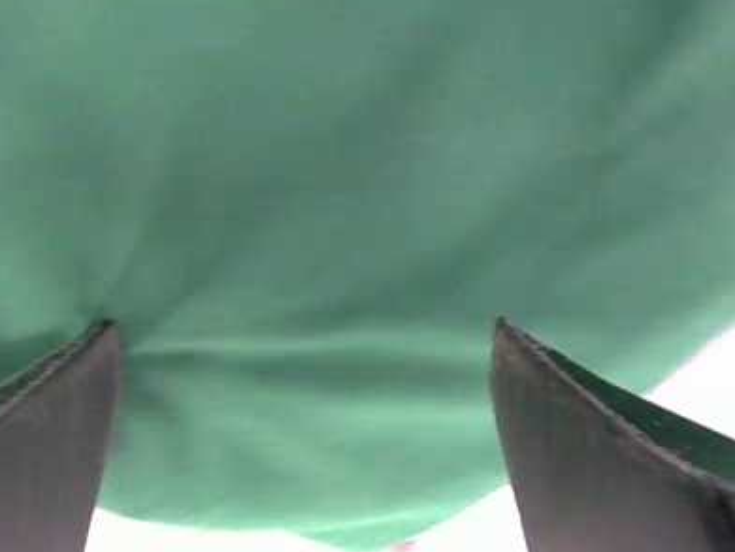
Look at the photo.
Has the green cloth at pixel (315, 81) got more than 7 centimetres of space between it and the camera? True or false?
True

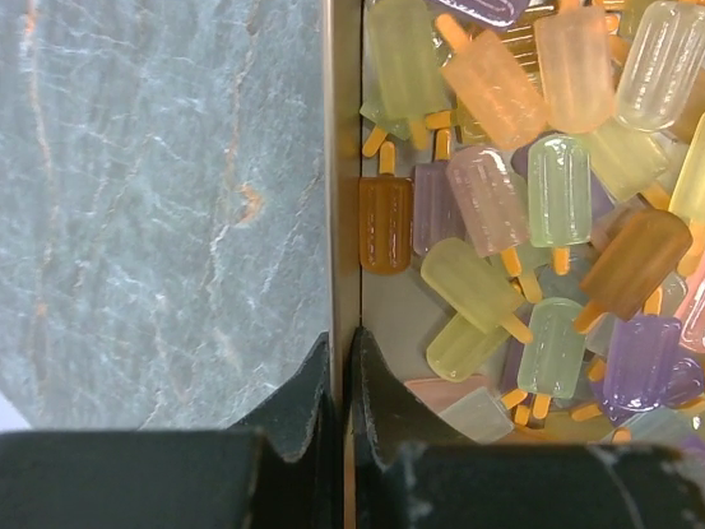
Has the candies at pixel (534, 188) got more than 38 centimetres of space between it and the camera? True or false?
False

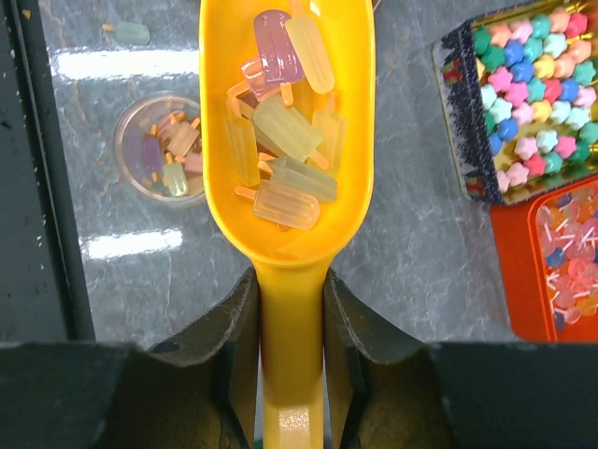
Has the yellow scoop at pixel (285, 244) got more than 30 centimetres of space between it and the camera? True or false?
False

